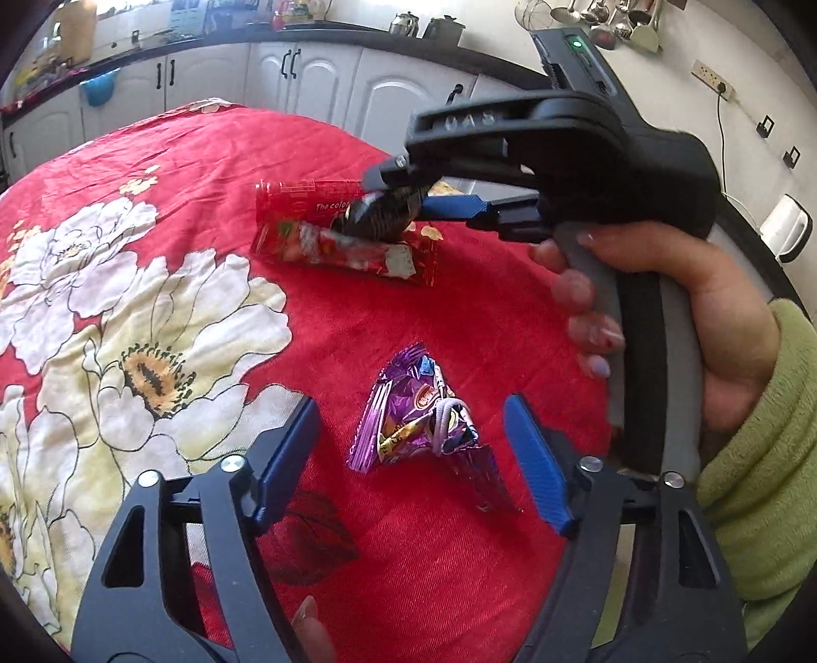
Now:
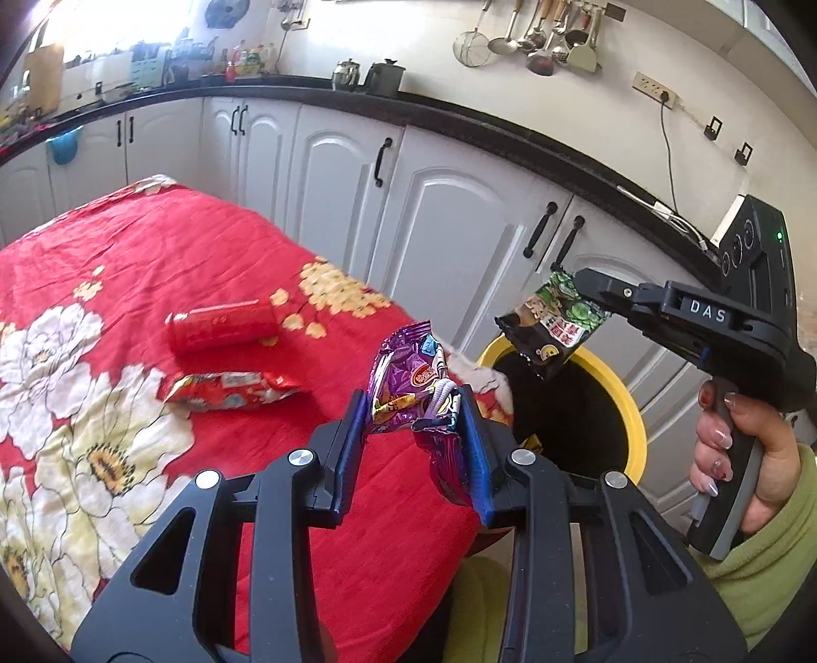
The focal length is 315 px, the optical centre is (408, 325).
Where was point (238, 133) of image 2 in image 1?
[288, 76]
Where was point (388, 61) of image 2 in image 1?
[448, 18]
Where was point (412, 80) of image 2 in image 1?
[471, 38]
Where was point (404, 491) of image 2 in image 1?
[551, 408]
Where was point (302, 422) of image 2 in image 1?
[434, 322]
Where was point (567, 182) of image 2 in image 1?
hidden
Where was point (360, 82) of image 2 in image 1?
[419, 35]
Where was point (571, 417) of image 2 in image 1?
hidden
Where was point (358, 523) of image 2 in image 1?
hidden
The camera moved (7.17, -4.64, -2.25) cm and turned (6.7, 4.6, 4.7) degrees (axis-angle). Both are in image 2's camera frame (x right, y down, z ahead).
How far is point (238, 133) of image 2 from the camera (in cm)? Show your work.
In image 1: (288, 76)
Lens distortion: too large to triangulate
Depth by eye ~ 95.1 cm
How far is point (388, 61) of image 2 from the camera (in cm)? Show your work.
In image 1: (448, 18)
Lens distortion: too large to triangulate
Depth by eye ~ 93.7 cm
